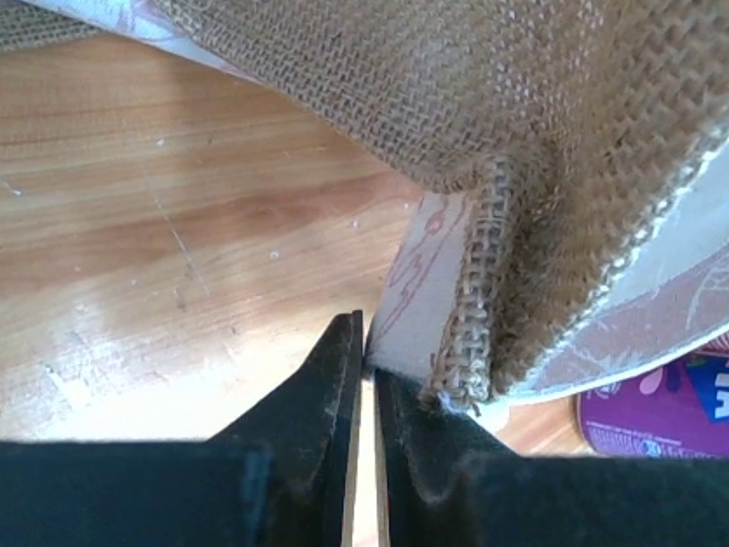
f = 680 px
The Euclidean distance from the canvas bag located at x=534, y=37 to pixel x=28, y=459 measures 9 cm.
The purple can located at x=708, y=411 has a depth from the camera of 32 cm.
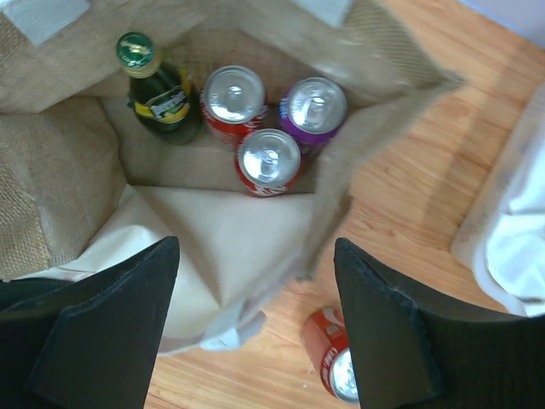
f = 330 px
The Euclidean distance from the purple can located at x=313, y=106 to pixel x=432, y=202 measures 24 cm.
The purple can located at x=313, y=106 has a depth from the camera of 31 cm.
